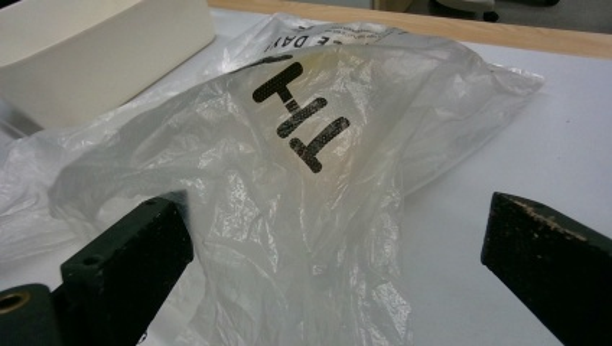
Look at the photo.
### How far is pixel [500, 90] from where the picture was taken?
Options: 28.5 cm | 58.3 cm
28.5 cm

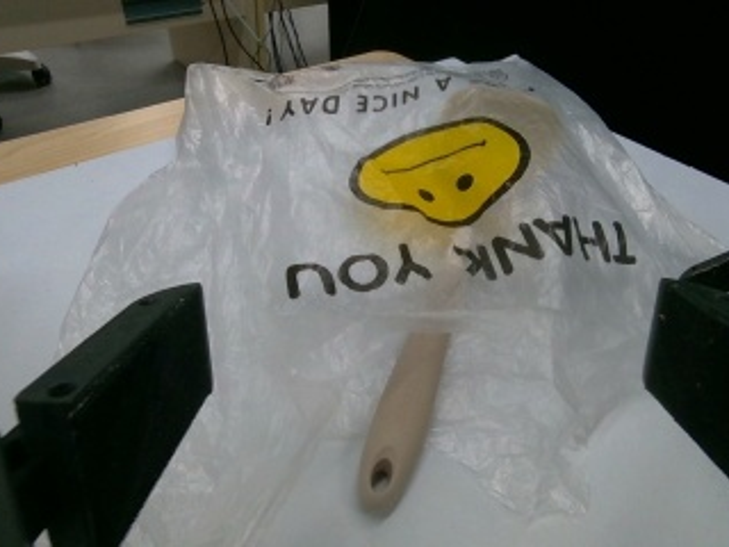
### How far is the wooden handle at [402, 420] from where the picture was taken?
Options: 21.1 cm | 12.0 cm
21.1 cm

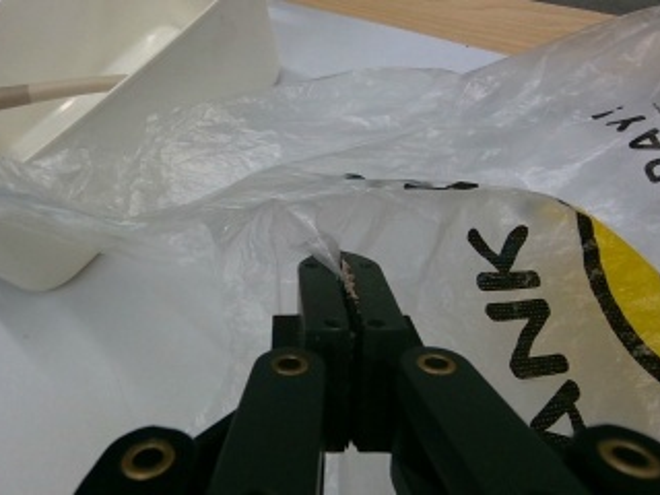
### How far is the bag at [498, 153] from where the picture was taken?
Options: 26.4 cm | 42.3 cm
26.4 cm

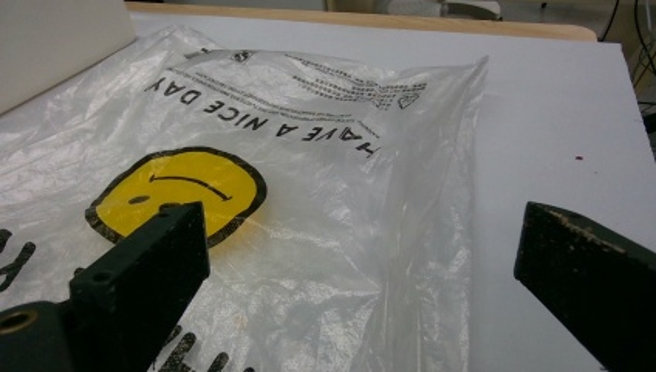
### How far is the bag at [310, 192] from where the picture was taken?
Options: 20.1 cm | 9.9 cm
20.1 cm

